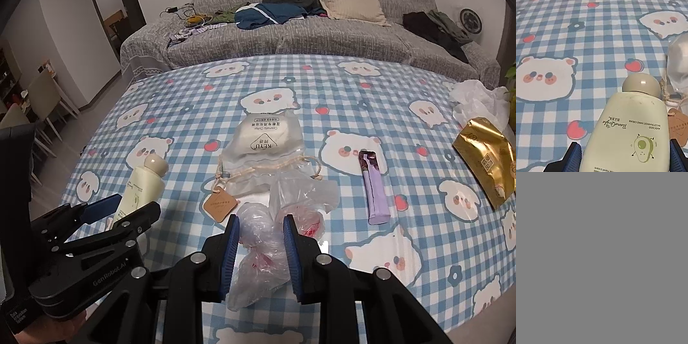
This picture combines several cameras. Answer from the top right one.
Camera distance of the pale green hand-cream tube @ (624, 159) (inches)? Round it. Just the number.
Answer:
4
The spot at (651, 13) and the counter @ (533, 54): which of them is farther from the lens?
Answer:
spot at (651, 13)
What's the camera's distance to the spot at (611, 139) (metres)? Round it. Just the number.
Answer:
0.11
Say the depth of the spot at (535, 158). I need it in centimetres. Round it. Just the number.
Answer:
18
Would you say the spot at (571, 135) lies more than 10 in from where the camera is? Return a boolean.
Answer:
False
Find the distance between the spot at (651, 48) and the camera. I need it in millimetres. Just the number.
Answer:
272
